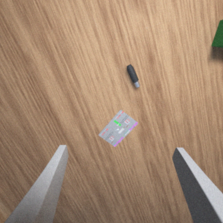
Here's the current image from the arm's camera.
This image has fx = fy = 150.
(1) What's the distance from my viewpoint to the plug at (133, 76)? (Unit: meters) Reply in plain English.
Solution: Roughly 0.304m from the viewpoint.
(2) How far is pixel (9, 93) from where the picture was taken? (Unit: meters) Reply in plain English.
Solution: Close to 0.339m.
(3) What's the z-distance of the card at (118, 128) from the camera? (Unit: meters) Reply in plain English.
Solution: Maybe 0.363m.
